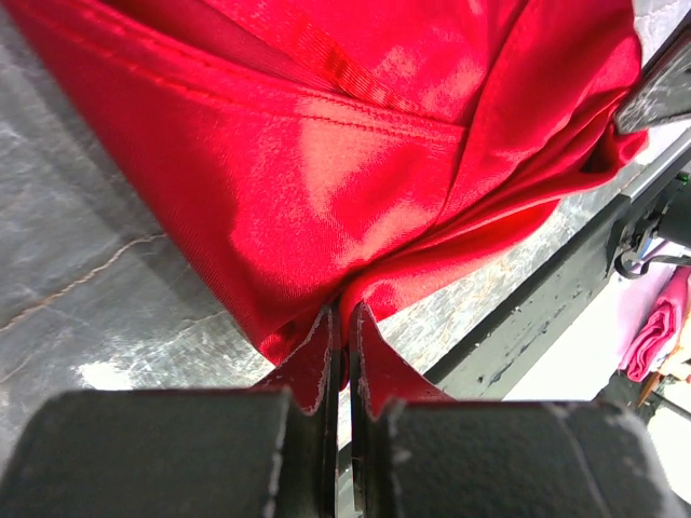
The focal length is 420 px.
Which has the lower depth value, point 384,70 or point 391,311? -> point 384,70
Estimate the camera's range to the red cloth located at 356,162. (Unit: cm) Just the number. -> 12.9
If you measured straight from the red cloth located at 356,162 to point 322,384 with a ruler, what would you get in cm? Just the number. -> 7.3
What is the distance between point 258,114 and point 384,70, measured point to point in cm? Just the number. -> 4.3
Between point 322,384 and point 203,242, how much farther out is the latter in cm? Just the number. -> 2.7
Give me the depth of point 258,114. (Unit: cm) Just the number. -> 10.3
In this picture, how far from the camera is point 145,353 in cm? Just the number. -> 11.6
